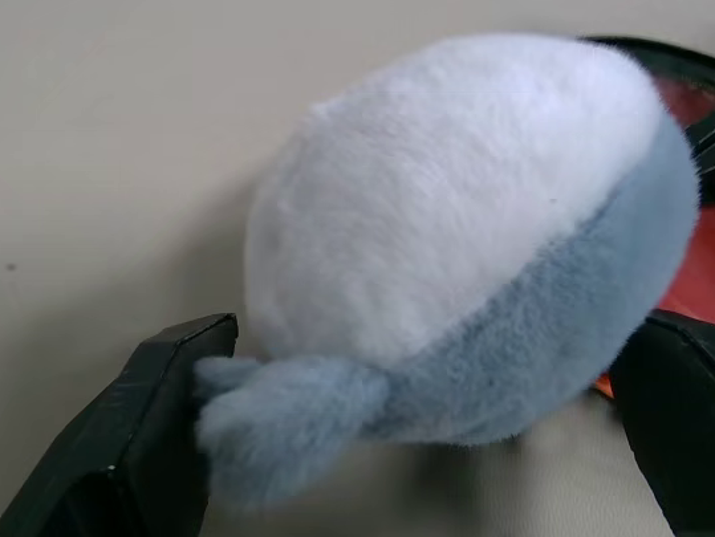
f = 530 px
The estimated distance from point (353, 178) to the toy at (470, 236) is 1.8 centimetres.
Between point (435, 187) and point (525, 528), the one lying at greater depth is point (525, 528).
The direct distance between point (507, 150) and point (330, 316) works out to 3.3 centimetres.
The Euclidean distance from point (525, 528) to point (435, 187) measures 7.4 centimetres.
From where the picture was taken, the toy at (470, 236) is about 6.6 centimetres away.
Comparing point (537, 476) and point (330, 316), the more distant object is point (537, 476).
